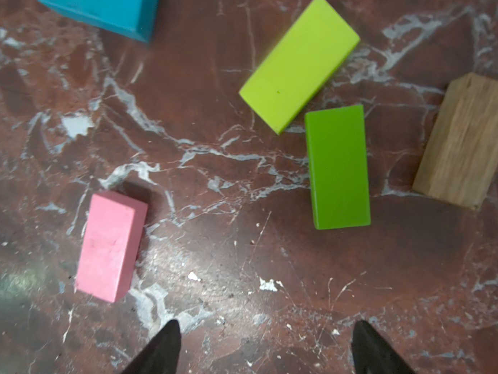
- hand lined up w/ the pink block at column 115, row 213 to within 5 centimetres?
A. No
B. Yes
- A.
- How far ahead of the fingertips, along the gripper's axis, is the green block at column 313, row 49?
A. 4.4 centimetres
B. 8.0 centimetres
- B.
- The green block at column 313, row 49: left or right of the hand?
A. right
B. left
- A.
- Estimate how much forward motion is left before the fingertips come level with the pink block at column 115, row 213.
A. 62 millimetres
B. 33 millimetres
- A.
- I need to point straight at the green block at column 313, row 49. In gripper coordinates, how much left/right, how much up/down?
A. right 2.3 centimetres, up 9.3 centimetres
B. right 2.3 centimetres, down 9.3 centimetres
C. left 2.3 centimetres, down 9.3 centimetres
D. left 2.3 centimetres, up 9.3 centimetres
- A.
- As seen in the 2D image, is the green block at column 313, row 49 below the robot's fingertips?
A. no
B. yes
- A.
